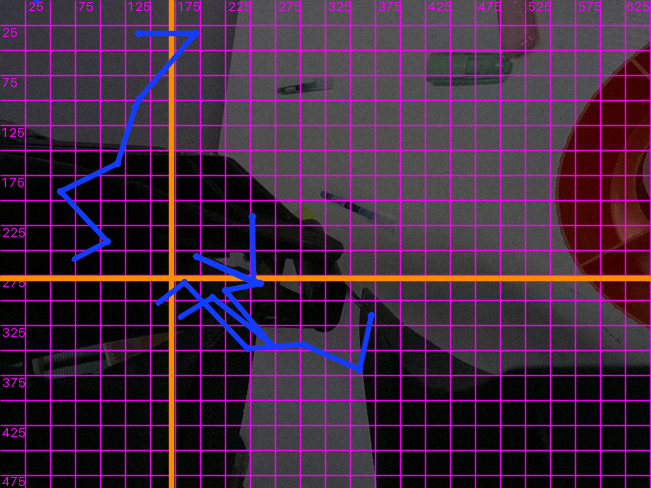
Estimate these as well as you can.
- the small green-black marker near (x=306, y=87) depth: 58.1 centimetres
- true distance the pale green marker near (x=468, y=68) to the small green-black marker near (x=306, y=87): 28.6 centimetres
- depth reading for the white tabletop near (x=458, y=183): 38.2 centimetres
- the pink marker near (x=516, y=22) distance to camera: 31.7 centimetres
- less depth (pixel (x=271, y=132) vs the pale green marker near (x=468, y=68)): the pale green marker near (x=468, y=68)
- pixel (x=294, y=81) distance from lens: 60.9 centimetres
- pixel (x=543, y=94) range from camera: 31.2 centimetres
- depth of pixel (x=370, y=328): 10.9 centimetres
